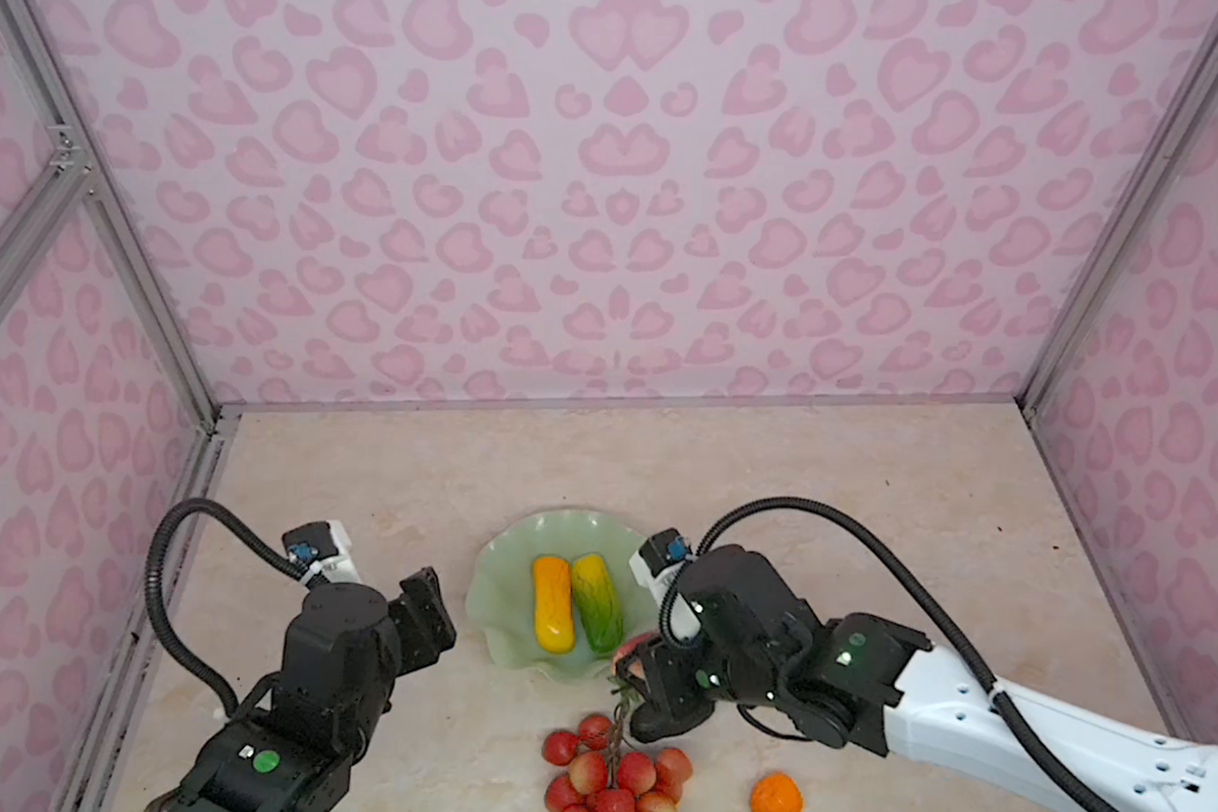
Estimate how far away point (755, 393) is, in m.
1.263
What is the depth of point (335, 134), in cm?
96.9
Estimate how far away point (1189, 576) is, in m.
0.980
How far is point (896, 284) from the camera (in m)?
1.124
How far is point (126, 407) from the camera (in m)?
1.088
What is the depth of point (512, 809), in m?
0.873
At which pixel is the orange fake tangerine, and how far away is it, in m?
(776, 800), 0.838 m
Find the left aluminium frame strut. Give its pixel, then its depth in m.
(63, 176), 0.909 m
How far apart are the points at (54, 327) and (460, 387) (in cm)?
50.5
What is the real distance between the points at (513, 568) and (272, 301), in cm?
48.2
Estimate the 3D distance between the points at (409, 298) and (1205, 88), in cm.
91.5
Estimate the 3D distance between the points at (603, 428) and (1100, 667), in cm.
66.4
